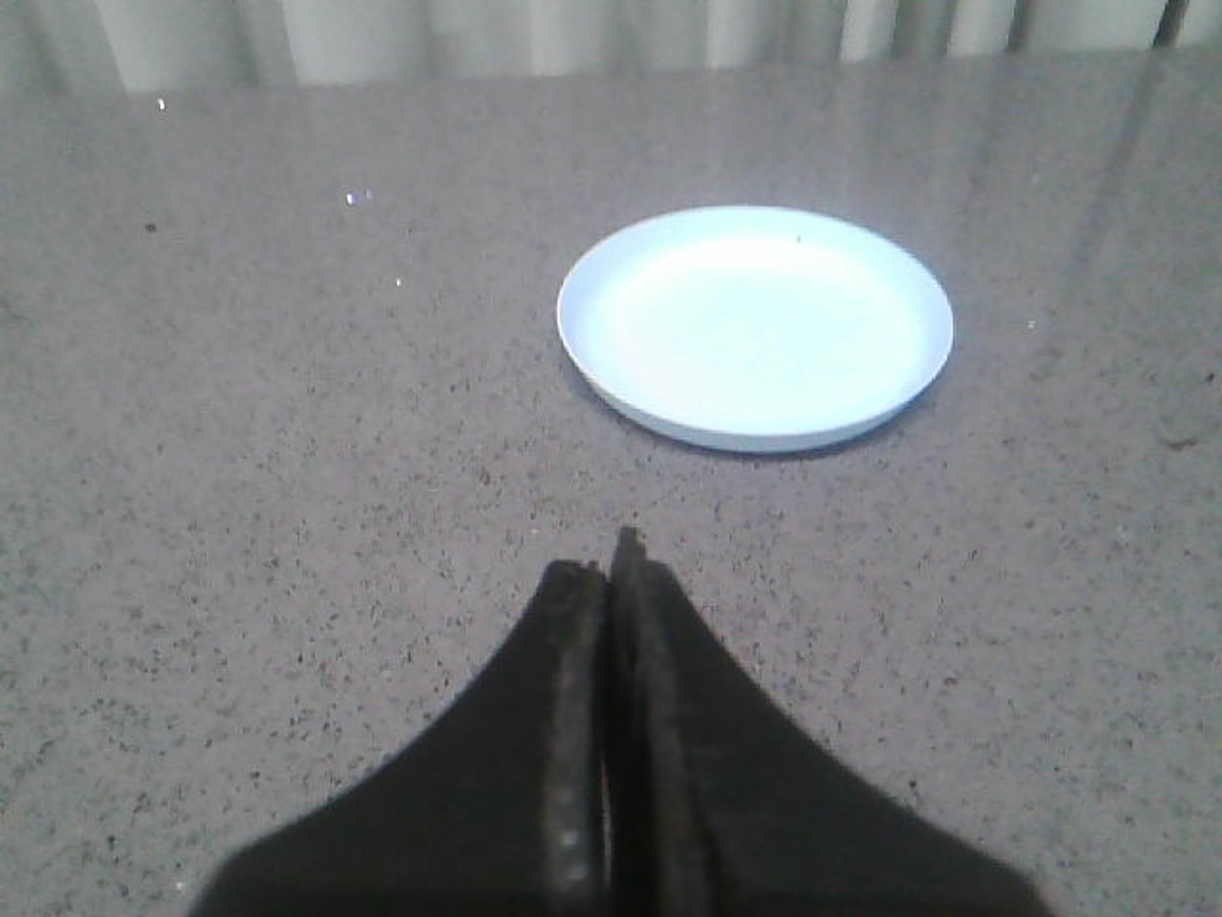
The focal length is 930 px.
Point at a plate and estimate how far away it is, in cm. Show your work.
Location: (745, 329)
Edge pixels: (560, 329), (951, 329)
Span in the image = 951 - 560 = 391 px
Physical span ≈ 17.9 cm
Depth = focal length · physical span / span in the image = 930 · 17.9 / 391 = 42.6 cm
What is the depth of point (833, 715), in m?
0.305
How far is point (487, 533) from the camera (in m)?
0.368
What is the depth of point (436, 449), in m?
0.405
